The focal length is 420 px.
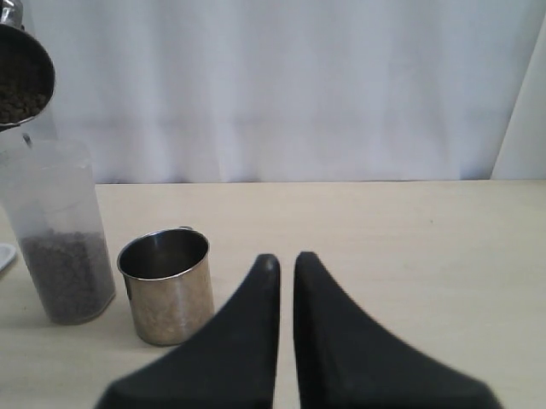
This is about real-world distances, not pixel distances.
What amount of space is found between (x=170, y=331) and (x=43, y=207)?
0.16 metres

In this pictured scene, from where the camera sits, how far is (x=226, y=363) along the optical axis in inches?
2.44

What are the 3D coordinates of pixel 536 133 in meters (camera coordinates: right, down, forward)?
(0.428, -0.089, 0.689)

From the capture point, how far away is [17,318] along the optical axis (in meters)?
0.45

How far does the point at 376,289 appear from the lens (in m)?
0.47

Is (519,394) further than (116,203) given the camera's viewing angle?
No

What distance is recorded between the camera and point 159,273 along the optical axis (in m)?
0.45

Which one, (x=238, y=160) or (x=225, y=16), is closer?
(x=225, y=16)

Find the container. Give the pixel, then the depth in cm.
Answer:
(60,229), 38.4 cm

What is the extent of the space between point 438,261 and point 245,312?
1.606ft

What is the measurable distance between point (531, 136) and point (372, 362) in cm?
75.9

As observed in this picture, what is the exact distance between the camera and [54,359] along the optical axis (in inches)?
15.55

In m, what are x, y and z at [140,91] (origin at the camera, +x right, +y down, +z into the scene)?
(-0.214, -0.157, 0.686)

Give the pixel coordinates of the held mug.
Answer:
[21,77]

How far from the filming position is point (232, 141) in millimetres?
720

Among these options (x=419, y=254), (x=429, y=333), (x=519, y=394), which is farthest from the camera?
(x=419, y=254)

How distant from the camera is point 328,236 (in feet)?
1.90

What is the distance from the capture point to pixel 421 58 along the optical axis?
640 mm

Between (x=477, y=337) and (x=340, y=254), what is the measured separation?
181 mm
